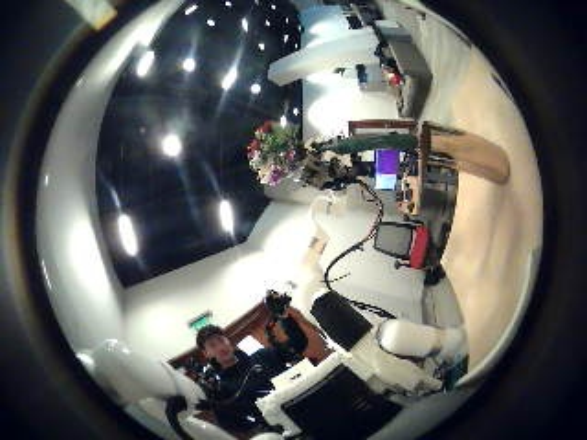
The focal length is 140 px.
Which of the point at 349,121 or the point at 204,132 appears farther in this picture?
the point at 349,121

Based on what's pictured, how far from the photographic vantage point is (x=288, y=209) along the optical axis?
124.08 inches

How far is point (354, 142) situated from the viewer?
0.946 feet

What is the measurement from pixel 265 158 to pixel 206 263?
8.942ft

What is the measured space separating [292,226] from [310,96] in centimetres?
419.5

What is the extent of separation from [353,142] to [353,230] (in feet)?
7.308

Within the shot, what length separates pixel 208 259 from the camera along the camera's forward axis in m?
2.498

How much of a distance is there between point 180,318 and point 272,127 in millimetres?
2183

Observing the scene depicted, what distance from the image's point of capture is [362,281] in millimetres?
1780

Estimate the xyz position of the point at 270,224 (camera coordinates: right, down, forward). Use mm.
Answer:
(-424, 183, 3101)

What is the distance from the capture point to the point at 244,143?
2.852 metres

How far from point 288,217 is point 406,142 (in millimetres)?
2807

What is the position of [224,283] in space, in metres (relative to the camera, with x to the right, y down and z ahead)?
(-1.033, 1.067, 1.969)

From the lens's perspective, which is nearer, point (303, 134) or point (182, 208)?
point (182, 208)

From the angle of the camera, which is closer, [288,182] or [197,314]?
[197,314]

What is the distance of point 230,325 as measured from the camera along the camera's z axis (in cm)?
128.4

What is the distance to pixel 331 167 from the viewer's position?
13.29 inches

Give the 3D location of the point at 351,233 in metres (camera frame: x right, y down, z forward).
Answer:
(1.053, 0.296, 2.250)

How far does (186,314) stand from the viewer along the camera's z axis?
126.2 cm

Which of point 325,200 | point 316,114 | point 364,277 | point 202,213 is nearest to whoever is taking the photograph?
point 325,200

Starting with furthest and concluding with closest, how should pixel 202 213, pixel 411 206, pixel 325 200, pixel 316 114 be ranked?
pixel 316 114
pixel 202 213
pixel 411 206
pixel 325 200

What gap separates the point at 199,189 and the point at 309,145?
2610mm

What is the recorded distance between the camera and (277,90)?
3.128 metres
